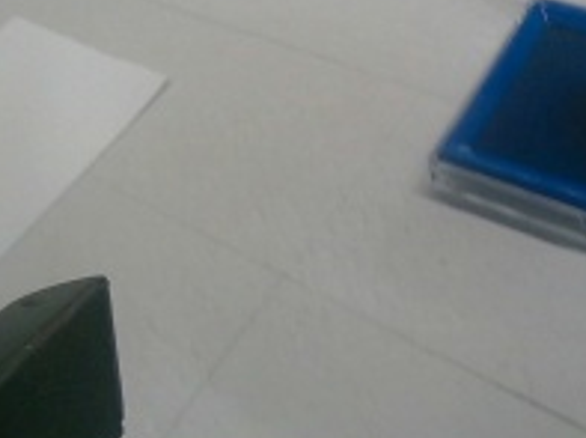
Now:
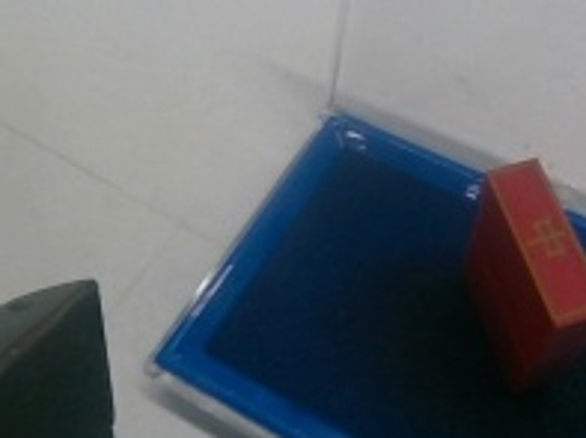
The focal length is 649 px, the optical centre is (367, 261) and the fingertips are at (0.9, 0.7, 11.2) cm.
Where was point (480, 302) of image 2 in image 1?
out of view
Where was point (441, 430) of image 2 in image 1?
out of view
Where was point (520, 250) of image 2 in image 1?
out of view
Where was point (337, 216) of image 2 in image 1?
[552, 63]
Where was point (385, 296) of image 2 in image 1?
out of view
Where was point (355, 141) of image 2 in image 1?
[556, 17]
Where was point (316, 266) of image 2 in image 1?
[543, 93]
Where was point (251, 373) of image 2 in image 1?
[509, 157]
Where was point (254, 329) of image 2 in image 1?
[504, 132]
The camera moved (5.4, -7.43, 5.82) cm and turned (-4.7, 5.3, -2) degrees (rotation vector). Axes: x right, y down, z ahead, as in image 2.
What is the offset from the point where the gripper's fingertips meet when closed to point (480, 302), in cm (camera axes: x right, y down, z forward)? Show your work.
In image 1: out of view, so can't triangulate
Estimated depth ≈ 14.9 cm
Right of the camera = (x - centre x) * depth / focal length = (480 - 367) * 14.9 / 649 = 2.6 cm
Down from the camera = (y - centre y) * depth / focal length = (302 - 261) * 14.9 / 649 = 0.9 cm
From the fingertips = (right, down, depth) - fingertips = (2.6, 0.9, 14.9) - (0.9, 0.7, 11.2) = (1.7, 0.2, 3.7) cm
Would the fingertips close on that exact spot? no
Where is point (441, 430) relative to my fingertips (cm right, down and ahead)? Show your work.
In image 1: out of view, so can't triangulate
Estimated depth ≈ 14.0 cm
Right of the camera = (x - centre x) * depth / focal length = (441 - 367) * 14.0 / 649 = 1.6 cm
Down from the camera = (y - centre y) * depth / focal length = (430 - 261) * 14.0 / 649 = 3.6 cm
From the fingertips = (right, down, depth) - fingertips = (1.6, 3.6, 14.0) - (0.9, 0.7, 11.2) = (0.7, 2.9, 2.8) cm
Would the fingertips close on that exact spot? no
